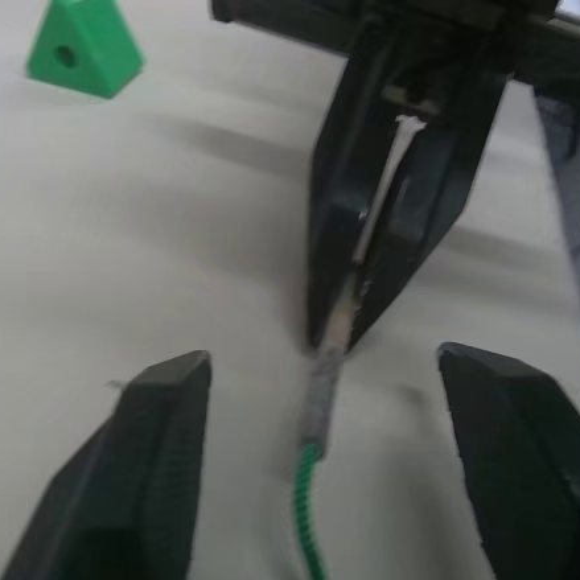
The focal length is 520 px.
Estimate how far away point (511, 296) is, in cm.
14.0
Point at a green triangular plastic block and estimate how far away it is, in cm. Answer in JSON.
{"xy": [85, 52], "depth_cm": 17.2}
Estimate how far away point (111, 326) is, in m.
0.114
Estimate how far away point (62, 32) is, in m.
0.170
